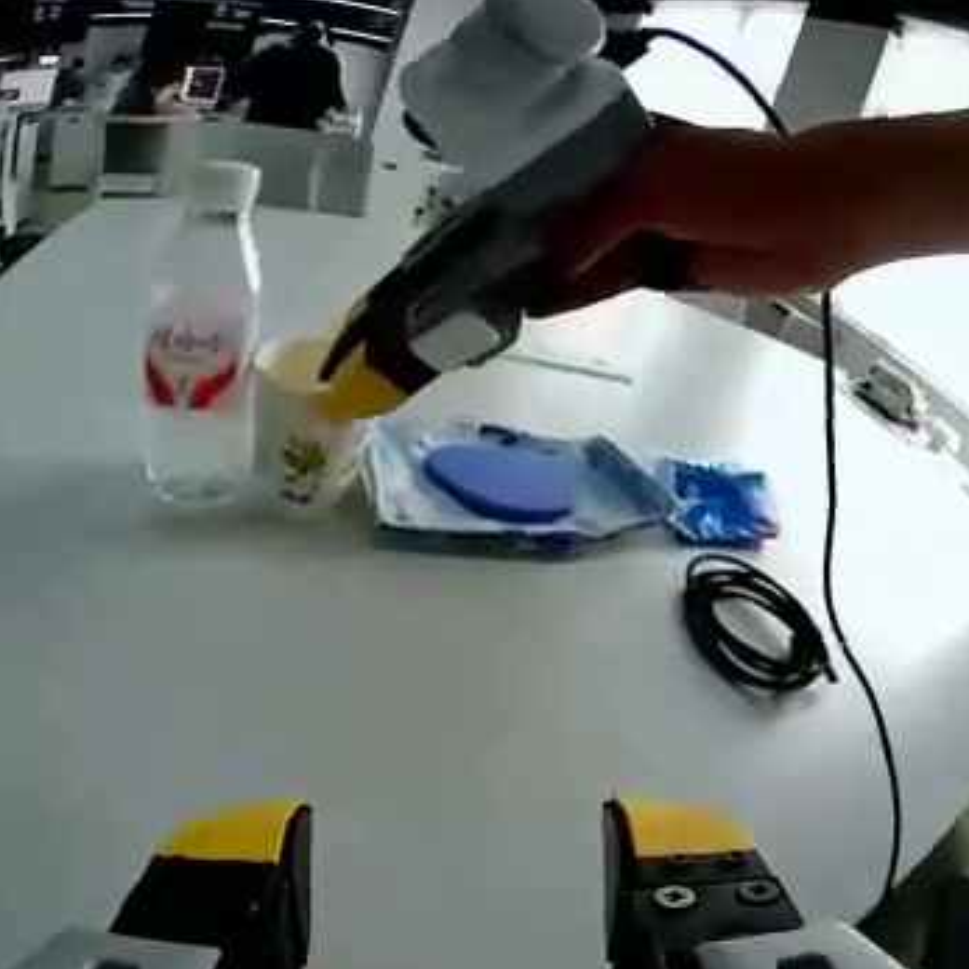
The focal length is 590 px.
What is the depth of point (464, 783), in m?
0.220
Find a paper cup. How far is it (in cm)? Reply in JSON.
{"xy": [308, 456], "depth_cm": 28.0}
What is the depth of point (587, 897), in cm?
19.3
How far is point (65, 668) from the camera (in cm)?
19.7
